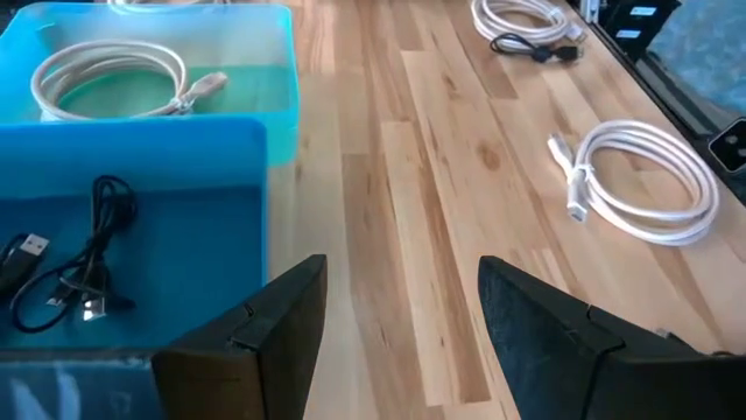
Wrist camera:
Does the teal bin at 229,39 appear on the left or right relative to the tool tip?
My answer: left.
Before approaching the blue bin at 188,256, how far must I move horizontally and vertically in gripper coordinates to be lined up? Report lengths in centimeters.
In the gripper's own frame, pointing the fingers straight at the blue bin at 188,256 calls for a shift of 15.7 cm to the left and 7.7 cm down.
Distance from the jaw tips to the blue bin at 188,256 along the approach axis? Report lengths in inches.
About 6.6 in along the axis.
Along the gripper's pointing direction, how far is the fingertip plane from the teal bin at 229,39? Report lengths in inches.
The teal bin at 229,39 is 14.6 in ahead.
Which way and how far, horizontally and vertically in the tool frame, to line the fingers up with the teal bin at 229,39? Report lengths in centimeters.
It's 17.8 cm to the left and 9.6 cm up.
